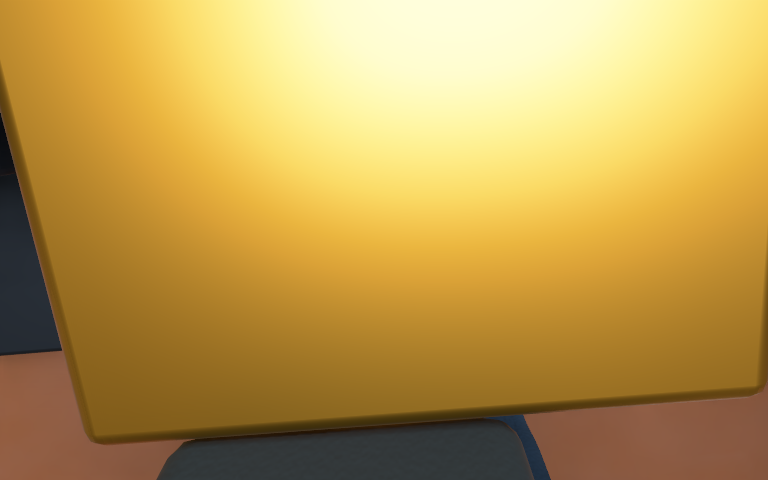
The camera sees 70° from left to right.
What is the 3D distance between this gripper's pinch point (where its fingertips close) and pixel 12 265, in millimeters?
114

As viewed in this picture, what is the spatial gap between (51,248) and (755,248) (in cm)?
5.5

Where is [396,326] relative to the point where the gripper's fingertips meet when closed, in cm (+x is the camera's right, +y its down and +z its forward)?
(0.1, -0.9, -12.3)

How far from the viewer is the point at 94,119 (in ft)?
0.135

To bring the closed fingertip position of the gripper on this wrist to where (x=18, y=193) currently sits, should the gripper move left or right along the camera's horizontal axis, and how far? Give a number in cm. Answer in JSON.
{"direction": "left", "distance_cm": 10.8}

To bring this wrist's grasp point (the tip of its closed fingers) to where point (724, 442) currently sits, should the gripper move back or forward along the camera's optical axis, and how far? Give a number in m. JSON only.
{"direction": "forward", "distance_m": 0.025}

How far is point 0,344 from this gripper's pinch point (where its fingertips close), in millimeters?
124

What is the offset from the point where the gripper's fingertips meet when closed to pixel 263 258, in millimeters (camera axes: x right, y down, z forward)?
(-9, -15, -124)

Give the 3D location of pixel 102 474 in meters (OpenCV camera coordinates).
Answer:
(-0.103, 0.086, 0.201)

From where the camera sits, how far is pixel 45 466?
0.201 m

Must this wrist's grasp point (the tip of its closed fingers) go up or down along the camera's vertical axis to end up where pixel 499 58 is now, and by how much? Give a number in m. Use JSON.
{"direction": "up", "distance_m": 0.029}

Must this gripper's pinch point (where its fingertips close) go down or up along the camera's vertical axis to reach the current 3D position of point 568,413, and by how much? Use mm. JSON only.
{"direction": "down", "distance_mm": 44}

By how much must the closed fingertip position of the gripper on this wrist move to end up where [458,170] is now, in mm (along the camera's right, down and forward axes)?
(6, -22, -126)

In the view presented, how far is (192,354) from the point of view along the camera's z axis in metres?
0.046

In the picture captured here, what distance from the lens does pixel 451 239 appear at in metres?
0.043

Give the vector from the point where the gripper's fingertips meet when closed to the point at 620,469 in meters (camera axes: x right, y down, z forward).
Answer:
(0.085, 0.065, 0.028)

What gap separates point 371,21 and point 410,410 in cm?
3.1

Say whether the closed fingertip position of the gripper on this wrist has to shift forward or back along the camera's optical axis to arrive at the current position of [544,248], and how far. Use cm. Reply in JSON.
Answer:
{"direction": "back", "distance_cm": 12.5}

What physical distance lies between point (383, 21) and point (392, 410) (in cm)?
3.1

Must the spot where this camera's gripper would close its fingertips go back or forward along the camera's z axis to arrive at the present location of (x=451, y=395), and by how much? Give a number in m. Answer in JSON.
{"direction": "back", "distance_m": 0.122}
